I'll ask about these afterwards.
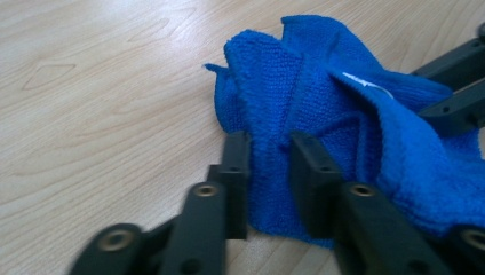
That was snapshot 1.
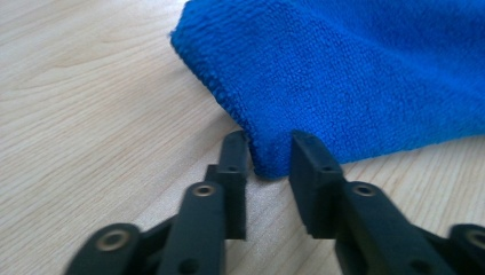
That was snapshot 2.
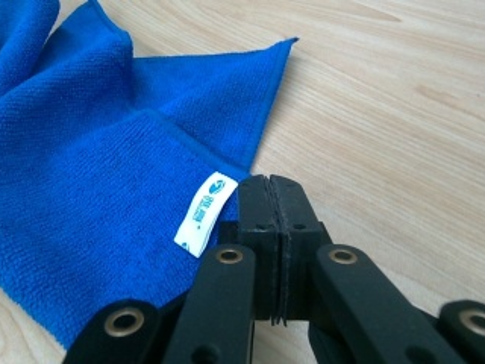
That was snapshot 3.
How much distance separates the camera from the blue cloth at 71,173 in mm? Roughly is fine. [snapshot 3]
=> 169
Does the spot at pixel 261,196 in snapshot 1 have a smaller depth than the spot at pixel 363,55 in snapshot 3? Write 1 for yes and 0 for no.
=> 1
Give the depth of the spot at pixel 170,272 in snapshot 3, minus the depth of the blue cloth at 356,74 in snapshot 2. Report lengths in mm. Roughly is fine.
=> 31
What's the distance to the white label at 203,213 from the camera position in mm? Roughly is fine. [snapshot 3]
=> 146
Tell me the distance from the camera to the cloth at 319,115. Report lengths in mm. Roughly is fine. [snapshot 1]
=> 106
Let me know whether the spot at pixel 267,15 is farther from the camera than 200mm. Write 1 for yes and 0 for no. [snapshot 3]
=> 1
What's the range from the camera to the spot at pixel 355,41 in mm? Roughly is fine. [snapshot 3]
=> 210
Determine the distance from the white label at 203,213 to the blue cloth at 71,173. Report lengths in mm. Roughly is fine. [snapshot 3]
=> 77
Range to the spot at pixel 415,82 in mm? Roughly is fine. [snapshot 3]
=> 185
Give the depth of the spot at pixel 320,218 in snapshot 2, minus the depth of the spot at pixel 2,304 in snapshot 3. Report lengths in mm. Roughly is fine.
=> -70
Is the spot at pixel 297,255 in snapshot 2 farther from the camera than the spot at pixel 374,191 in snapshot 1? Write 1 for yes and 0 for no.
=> 1
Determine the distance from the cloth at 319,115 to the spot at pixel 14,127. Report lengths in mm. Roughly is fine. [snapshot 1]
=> 157
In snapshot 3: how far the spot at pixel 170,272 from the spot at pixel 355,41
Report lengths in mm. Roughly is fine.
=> 179
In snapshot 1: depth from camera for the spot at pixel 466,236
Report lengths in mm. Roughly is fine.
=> 56
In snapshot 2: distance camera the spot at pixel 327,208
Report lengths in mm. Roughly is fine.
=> 74
